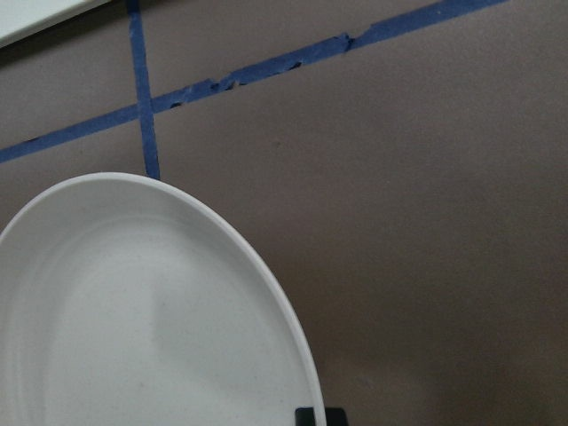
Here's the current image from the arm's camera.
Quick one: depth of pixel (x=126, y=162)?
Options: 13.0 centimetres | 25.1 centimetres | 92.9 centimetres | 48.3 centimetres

25.1 centimetres

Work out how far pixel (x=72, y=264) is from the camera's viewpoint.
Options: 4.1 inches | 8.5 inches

8.5 inches

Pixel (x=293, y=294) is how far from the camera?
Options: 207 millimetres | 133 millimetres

207 millimetres

